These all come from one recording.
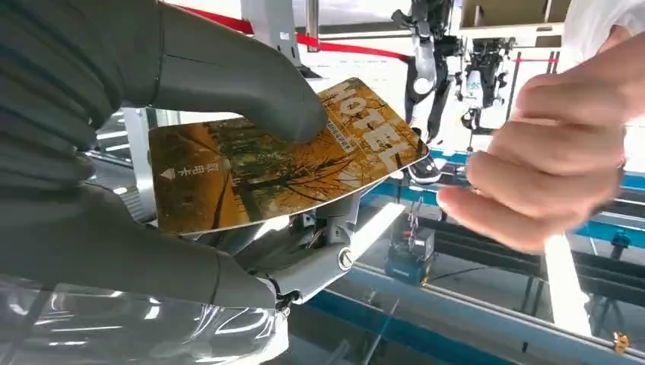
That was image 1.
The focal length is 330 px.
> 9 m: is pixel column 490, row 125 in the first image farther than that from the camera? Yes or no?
No
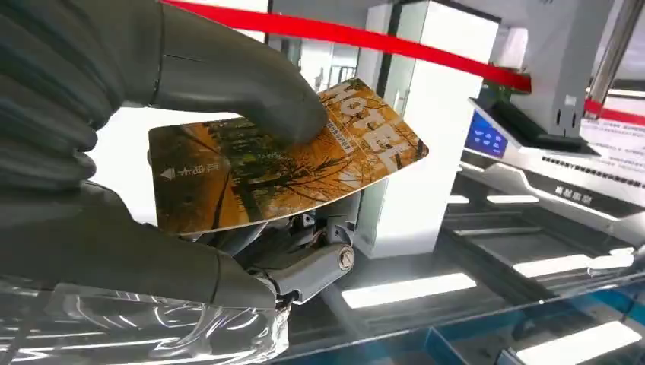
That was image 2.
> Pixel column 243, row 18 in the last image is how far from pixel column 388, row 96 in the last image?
2.85 m
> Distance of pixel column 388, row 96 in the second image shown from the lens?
3.46 m
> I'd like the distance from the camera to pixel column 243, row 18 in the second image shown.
0.81 m
